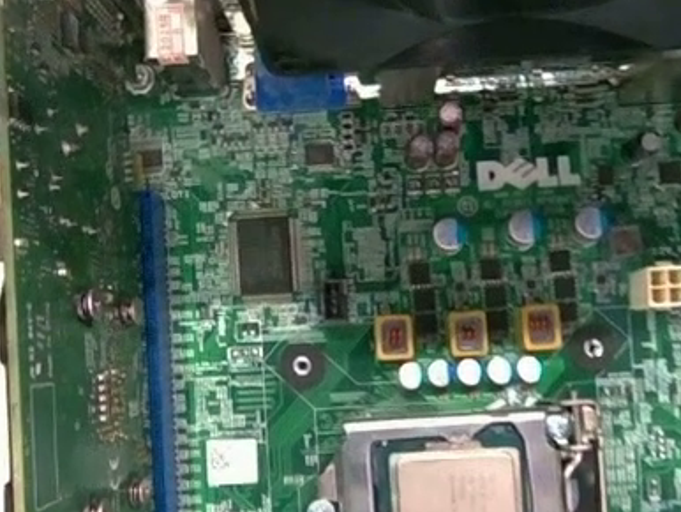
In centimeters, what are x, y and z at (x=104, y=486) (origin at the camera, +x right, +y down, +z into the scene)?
(-4.8, 4.7, 13.9)

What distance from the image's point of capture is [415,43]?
5.25 inches

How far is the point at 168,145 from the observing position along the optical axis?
0.190 m

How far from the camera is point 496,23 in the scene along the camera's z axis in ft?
0.439

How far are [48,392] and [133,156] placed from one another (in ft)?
0.236

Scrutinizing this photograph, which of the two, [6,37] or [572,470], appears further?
[572,470]

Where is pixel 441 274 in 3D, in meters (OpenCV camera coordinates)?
(0.026, 0.005, 0.182)

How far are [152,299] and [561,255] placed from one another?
104 mm

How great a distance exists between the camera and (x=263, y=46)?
0.123 m

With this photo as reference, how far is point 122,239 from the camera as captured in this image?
161mm

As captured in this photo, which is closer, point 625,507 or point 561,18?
point 561,18

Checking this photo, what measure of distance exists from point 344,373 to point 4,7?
0.109 m

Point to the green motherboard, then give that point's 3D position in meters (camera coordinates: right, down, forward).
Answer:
(321, 142), at (-0.005, -0.030, 0.188)

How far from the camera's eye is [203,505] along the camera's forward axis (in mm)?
177

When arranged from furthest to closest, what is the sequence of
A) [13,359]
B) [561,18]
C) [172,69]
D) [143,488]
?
1. [172,69]
2. [143,488]
3. [561,18]
4. [13,359]

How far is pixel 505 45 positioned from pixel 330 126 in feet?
0.205

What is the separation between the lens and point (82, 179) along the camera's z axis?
14.3 centimetres

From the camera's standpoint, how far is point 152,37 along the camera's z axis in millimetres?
169
